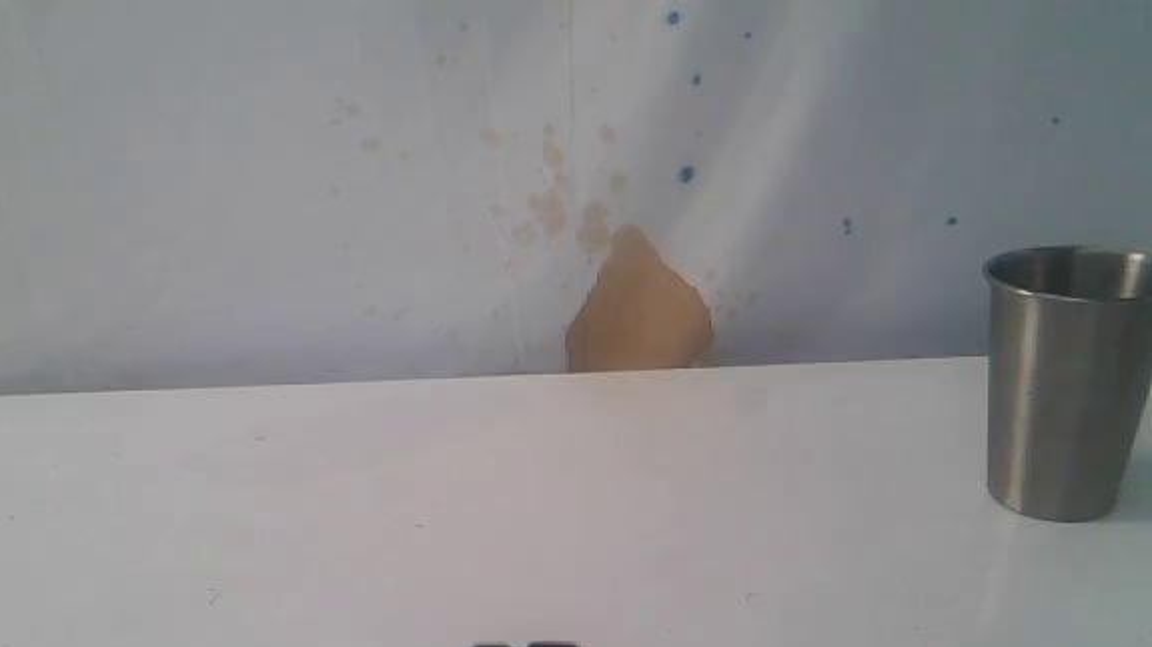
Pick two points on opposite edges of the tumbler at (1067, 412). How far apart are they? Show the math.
Physical span ≈ 14.3 cm
Endpoints: (1067, 247), (1067, 521)
Span in pixels = 521 - 247 = 274 px
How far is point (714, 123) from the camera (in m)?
0.688
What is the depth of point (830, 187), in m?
0.701
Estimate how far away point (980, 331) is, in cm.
73.9
